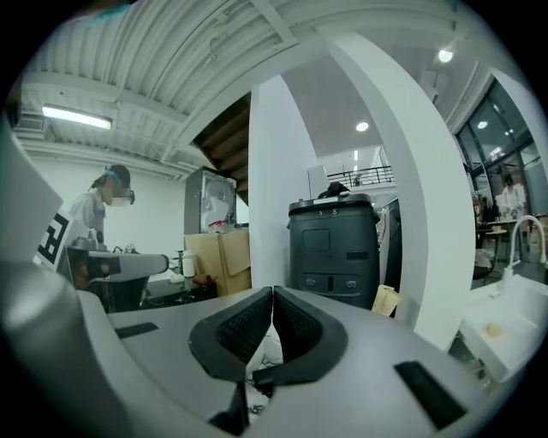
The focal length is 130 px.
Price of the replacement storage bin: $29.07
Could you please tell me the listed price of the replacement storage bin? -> The replacement storage bin is listed at $29.07.
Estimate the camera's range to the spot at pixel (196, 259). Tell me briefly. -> Looks like 85.0 cm.
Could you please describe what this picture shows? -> A fisheye view past a gripper's dark jaws shows an indoor space with a large dark container by a white pillar, a cardboard box, a person in a cap on the left and a white sink on the right.
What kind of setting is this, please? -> An indoor workshop or lab-like space
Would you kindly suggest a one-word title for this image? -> Workshop
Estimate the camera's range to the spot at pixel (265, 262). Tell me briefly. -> Looks like 84.8 cm.
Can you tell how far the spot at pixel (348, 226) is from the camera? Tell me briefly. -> 63.1 cm or so.
